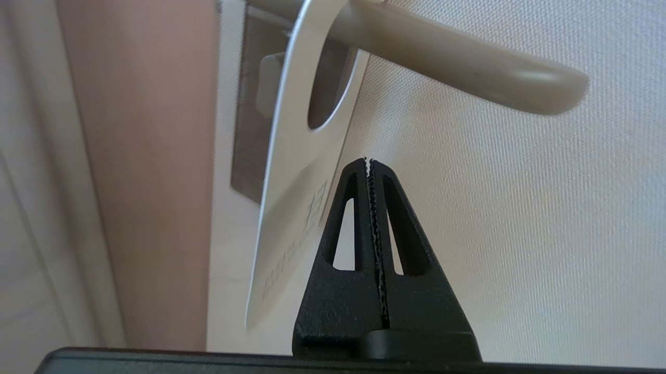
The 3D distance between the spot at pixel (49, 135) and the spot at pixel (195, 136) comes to 27.9 centimetres.
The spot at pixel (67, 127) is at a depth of 44.2 centimetres.
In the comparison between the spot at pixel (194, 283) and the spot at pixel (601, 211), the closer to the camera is the spot at pixel (601, 211).
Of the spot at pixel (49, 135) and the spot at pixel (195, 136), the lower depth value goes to the spot at pixel (195, 136).
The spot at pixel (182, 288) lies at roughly 47.0 centimetres from the camera.
